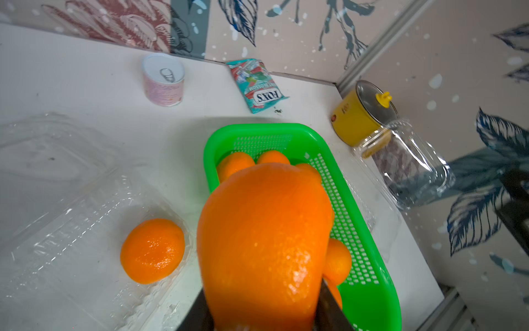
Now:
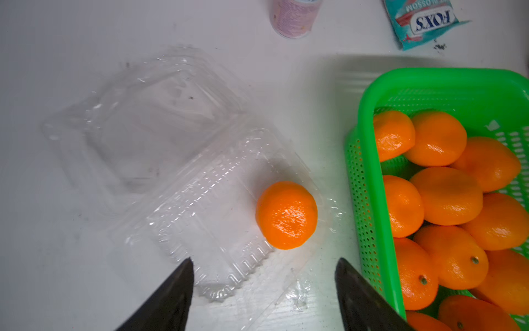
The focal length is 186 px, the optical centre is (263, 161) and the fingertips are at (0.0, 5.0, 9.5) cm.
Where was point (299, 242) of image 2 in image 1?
[167, 271]
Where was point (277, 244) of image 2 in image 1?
[143, 279]
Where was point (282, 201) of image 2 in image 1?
[144, 235]
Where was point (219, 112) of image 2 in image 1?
[85, 168]
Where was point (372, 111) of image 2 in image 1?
[213, 154]
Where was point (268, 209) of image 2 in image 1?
[130, 247]
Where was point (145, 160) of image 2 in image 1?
out of view
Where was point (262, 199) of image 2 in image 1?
[126, 239]
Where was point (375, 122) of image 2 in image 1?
[224, 161]
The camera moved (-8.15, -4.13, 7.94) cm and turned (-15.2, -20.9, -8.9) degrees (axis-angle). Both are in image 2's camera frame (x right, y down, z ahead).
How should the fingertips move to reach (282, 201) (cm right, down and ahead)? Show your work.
Match in image 1: (144, 235)
Lens distortion: small
Without the rotation = (144, 235) rotated by (15.2, 20.9, 8.9) degrees = (224, 165)
Disparity in x = 224 - 282 = -58 px
Pixels from centre = 224 - 263 = -39 px
Depth = (focal length · move right - pixels from centre · move ahead) / disparity = (186 · (-8.15) - (-39) · 7.94) / (-58) = (-1515.9 - (-309.66)) / (-58) = -1206.24 / (-58) = 20.8 cm
Right of the camera ≈ 2.2 cm
Down from the camera ≈ 4.1 cm
Offset = (right, down, depth) - fingertips = (2.2, 4.1, 20.8) - (0.0, 5.0, 9.5) = (2.2, -0.9, 11.3) cm
Is that point where the fingertips would close? no
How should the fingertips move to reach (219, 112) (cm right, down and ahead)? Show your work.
Match in image 1: (85, 168)
Lens distortion: small
Without the rotation = (85, 168) rotated by (15.2, 20.9, 8.9) degrees = (185, 103)
Disparity in x = 185 - 219 = -34 px
Pixels from centre = 185 - 263 = -78 px
Depth = (focal length · move right - pixels from centre · move ahead) / disparity = (186 · (-8.15) - (-78) · 7.94) / (-34) = (-1515.9 - (-619.32)) / (-34) = -896.58 / (-34) = 26.4 cm
Right of the camera ≈ -6.2 cm
Down from the camera ≈ -6.6 cm
Offset = (right, down, depth) - fingertips = (-6.2, -6.6, 26.4) - (0.0, 5.0, 9.5) = (-6.2, -11.6, 16.9) cm
Is that point where the fingertips would close? no
